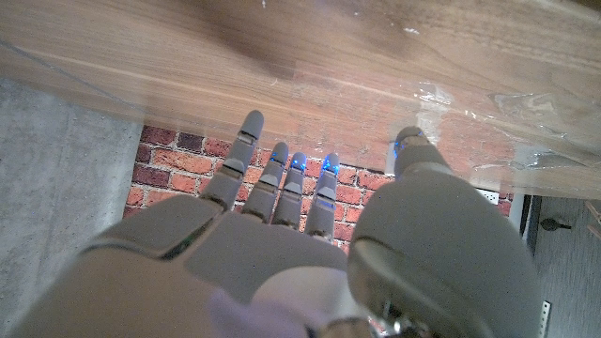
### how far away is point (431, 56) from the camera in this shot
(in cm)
13.6

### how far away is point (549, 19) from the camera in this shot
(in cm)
9.6

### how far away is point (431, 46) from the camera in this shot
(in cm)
12.6

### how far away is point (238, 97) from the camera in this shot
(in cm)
28.6

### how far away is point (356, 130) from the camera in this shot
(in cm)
34.3

